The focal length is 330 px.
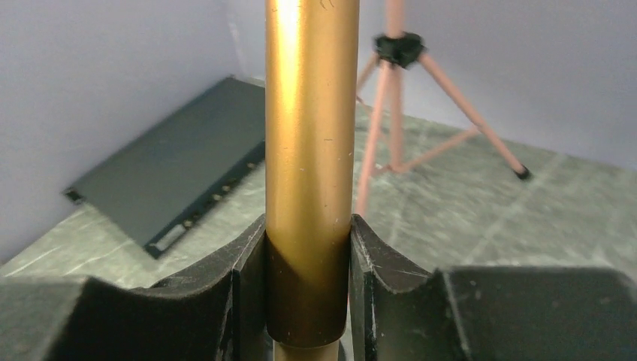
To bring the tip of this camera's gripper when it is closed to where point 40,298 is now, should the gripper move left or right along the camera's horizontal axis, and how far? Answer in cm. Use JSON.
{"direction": "left", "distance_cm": 2.2}

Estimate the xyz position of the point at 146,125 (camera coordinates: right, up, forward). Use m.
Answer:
(-0.422, 0.128, 0.770)

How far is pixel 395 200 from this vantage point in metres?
0.556

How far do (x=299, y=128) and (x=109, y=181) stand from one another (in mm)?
691

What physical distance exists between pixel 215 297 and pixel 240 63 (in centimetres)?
96.9

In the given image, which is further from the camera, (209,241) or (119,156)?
(119,156)

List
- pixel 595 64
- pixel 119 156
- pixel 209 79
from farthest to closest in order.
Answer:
pixel 209 79 → pixel 119 156 → pixel 595 64

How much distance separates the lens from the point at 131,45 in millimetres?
685

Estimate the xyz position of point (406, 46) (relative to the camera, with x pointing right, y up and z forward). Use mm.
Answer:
(95, 155, 379)

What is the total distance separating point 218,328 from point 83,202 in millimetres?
784

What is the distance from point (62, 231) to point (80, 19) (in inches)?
15.98

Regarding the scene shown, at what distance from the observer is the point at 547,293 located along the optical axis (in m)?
0.032

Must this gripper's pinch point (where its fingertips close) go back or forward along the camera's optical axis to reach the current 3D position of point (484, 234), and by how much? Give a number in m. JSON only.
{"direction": "forward", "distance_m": 0.337}

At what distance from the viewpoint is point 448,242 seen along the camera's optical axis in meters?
0.486

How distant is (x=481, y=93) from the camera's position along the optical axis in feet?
1.941

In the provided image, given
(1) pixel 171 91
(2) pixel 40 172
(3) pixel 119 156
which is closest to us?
(2) pixel 40 172

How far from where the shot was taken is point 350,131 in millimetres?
114

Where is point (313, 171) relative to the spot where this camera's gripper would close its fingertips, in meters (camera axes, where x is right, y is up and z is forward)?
(0.002, 0.021, -0.041)

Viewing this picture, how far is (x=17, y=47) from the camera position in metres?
0.546

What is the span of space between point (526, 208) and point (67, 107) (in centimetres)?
84.5

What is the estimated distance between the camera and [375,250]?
97mm

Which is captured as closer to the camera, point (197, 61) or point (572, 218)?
point (572, 218)

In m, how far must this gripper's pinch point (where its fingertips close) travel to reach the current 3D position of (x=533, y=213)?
0.476

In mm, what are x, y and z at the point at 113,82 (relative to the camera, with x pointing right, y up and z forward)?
(-445, 203, 680)

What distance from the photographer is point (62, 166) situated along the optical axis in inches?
25.74

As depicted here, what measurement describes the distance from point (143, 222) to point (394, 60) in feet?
1.583

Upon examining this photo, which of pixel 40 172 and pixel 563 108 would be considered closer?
pixel 563 108
